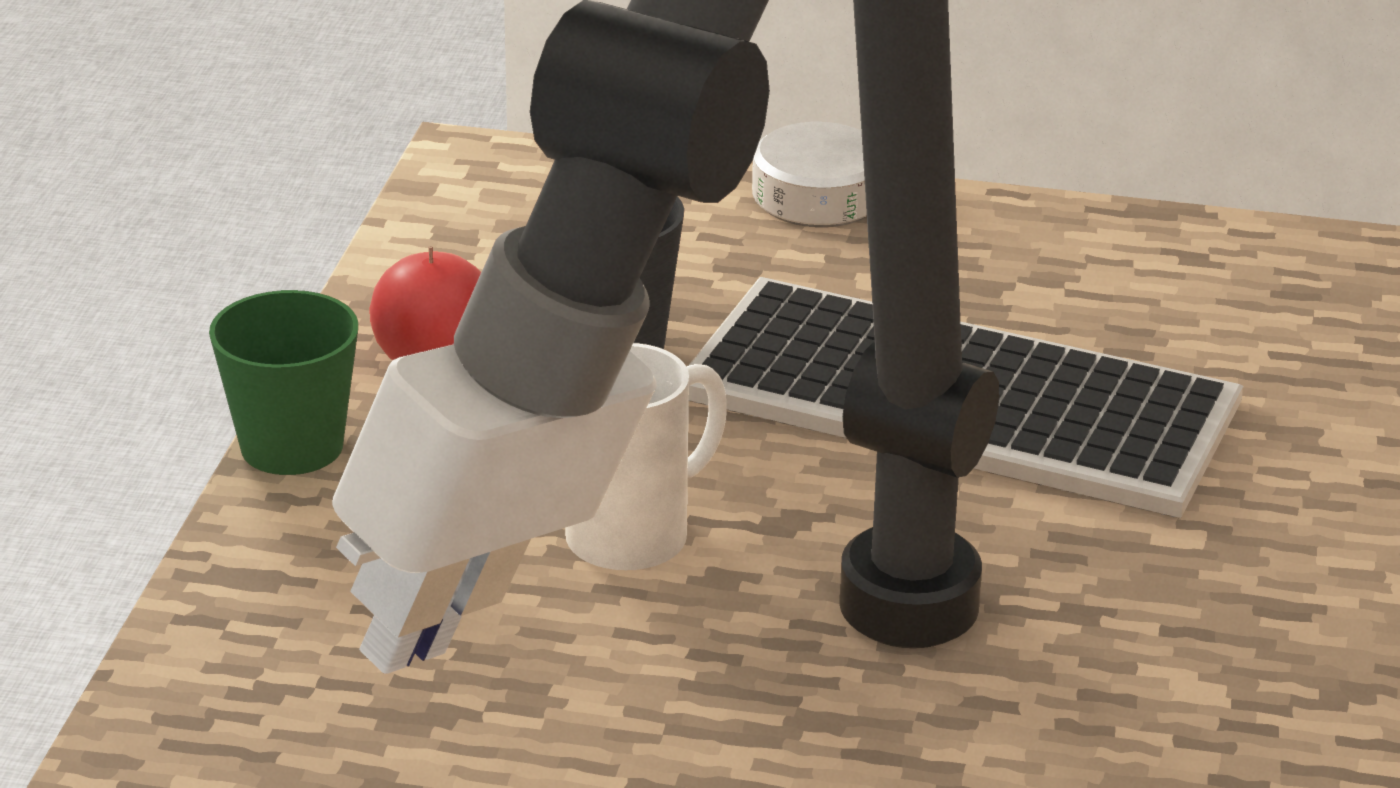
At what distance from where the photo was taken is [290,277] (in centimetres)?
339.4

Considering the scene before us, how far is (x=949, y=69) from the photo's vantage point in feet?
4.67

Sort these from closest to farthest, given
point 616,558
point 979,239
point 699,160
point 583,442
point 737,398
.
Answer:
1. point 699,160
2. point 583,442
3. point 616,558
4. point 737,398
5. point 979,239

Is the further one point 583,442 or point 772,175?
point 772,175

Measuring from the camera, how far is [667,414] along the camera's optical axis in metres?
1.62

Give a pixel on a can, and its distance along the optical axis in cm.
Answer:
[811, 174], 196.5 cm

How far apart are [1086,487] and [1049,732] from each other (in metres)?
0.21

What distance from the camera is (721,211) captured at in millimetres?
1995

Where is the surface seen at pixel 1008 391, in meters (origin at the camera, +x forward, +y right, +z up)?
(1.788, 0.176, 0.001)

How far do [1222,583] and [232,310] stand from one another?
22.10 inches

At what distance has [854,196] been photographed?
6.460 ft

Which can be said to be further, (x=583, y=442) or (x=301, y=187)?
(x=301, y=187)

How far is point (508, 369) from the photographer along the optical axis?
3.510ft

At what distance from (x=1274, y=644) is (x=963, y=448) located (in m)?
0.21

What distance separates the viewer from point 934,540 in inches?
62.61

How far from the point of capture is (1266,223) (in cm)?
199.2

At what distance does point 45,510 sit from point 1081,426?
1518 millimetres

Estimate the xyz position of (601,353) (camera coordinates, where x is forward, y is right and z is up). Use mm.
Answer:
(1070, -34, 14)
